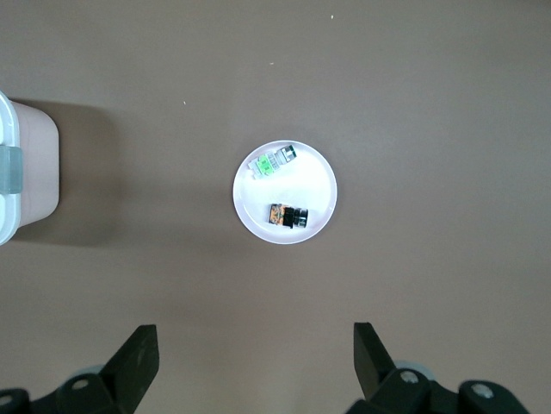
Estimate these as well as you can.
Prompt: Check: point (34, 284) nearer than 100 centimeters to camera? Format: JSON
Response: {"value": true}

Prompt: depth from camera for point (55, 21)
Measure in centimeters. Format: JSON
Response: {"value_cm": 57.1}

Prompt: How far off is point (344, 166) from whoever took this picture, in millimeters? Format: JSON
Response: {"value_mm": 603}

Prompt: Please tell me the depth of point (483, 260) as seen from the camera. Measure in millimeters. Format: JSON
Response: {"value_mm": 625}

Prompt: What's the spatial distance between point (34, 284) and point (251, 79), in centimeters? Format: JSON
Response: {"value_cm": 56.8}

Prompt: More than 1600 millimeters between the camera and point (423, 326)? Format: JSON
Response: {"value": false}

